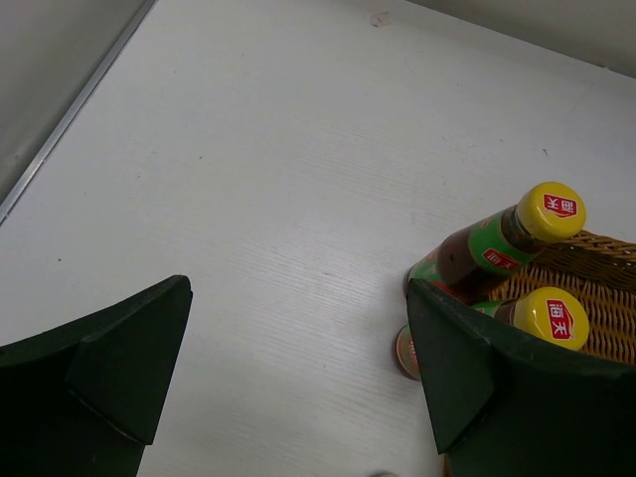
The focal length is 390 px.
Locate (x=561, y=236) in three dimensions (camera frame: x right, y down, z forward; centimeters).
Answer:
(13.3, -0.3, 20.5)

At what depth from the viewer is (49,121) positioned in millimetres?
435

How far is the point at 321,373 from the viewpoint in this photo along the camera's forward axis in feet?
1.14

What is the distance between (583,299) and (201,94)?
1.505 ft

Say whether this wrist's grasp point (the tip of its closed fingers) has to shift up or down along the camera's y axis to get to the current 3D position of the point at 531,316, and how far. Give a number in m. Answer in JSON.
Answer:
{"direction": "down", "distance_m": 0.019}

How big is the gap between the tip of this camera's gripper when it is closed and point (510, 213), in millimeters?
151

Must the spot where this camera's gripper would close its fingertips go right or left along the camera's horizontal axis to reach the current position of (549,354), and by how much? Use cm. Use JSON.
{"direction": "right", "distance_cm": 5.2}

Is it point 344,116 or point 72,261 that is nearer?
point 72,261

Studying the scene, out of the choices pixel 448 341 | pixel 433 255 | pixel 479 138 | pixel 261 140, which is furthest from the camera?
pixel 479 138

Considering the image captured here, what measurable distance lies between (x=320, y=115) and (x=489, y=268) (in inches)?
10.51

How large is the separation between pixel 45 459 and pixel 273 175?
1.159 ft

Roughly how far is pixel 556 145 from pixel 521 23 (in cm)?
18.6

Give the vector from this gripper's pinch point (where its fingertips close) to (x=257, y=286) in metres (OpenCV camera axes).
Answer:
(-0.044, 0.025, 0.218)

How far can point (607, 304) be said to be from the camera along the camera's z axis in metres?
0.39

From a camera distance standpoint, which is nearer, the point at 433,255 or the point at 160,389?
the point at 160,389

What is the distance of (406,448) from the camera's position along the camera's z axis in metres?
0.33

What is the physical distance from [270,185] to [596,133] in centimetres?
40.6

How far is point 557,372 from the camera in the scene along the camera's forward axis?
60 millimetres

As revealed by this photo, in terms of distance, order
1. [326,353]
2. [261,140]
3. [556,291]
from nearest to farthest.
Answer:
[556,291]
[326,353]
[261,140]

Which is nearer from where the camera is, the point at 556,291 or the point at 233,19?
the point at 556,291

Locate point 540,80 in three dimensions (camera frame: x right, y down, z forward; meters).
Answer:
(0.294, -0.206, 0.494)

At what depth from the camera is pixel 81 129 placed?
40.7 cm

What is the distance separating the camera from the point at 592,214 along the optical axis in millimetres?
433

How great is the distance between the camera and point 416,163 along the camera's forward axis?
0.43m

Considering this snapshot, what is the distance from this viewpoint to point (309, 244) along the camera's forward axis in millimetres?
386

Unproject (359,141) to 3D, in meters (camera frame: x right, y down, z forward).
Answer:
(0.054, -0.112, 0.434)

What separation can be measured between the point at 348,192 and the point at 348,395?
0.20 metres
